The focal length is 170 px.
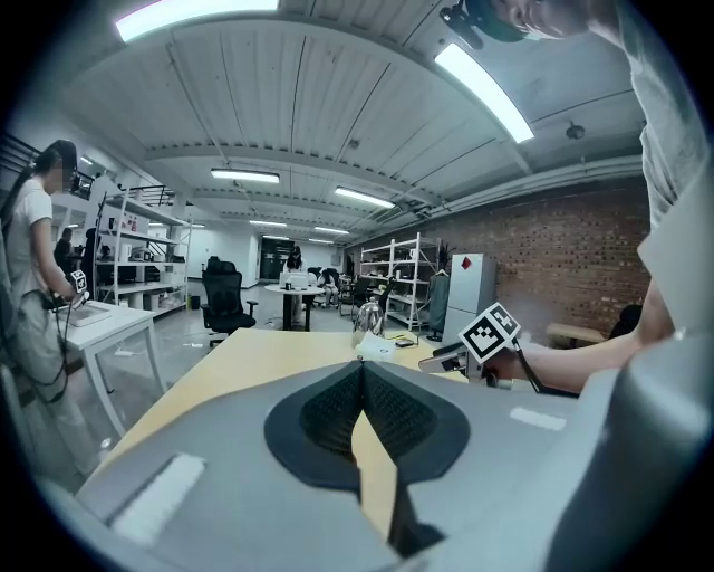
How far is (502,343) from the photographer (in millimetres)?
204

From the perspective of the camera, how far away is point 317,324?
10.466ft

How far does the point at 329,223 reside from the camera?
5.044m

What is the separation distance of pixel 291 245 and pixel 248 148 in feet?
11.741

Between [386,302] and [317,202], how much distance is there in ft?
9.962

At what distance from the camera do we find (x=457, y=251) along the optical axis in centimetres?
294.2

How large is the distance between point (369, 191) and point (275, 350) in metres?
3.486

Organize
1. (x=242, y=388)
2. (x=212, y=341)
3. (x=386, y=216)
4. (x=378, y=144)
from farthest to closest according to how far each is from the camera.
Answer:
(x=386, y=216) → (x=378, y=144) → (x=212, y=341) → (x=242, y=388)

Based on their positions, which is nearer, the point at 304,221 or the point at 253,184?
the point at 253,184

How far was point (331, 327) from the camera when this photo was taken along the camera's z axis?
10.076ft

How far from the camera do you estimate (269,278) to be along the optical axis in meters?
5.143

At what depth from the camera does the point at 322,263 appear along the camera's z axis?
222.94 inches

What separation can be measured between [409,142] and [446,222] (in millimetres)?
1948

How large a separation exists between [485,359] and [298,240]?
225.06 inches

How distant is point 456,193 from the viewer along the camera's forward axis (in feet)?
9.424

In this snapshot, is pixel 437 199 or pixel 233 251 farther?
pixel 233 251

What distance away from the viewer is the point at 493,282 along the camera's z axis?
218.8 cm

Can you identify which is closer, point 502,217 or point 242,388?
point 242,388

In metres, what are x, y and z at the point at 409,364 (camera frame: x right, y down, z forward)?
(0.208, 0.339, 0.619)

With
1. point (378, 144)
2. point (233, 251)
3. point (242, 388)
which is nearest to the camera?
point (242, 388)

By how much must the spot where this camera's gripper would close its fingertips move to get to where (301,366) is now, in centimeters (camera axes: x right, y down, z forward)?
(-20.9, 25.4, 43.2)

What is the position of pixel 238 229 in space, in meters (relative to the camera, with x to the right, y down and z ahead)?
(-3.823, -1.626, 4.562)

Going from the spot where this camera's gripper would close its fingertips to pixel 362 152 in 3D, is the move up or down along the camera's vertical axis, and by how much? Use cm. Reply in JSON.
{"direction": "up", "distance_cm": 192.2}

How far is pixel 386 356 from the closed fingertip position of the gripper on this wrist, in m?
0.496

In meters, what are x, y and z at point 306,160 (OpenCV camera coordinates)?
(-0.792, -1.832, 2.176)

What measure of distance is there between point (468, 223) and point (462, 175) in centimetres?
88.9

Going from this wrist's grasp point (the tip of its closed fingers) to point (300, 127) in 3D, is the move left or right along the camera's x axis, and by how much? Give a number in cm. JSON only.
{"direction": "left", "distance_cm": 73.3}
